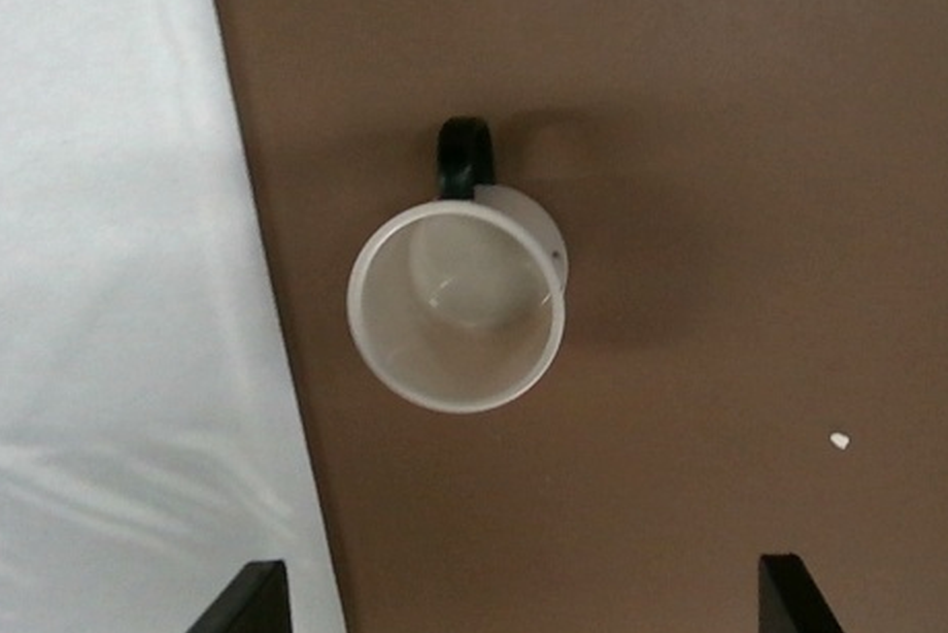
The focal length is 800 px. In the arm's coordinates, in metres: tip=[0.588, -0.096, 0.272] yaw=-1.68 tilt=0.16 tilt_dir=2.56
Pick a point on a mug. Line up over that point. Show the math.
Mug: pixel (458, 285)
Spot straight below the gripper: (592, 260)
Offset right in the image: about -0.072 m
Offset up in the image: about -0.014 m
Image right, in the arm's axes = (cos(yaw), sin(yaw)) = (cos(-1.68), sin(-1.68)) = (-0.109, -0.994)
Image up, in the arm's axes = (-sin(yaw), cos(yaw)) = (0.994, -0.109)
Move = offset right * image right + offset up * image up = -0.072 * (-0.109, -0.994) + (-0.014) * (0.994, -0.109) = (-0.006, 0.073) m
Goal = tip + move = (0.588, -0.096) + (-0.006, 0.073) = (0.582, -0.023) m
Length of the move = sqrt((-0.006)^2 + 0.073^2) = 0.073 m
Already lined up (within 0.02 m)? 0.073 >= 0.02, so no
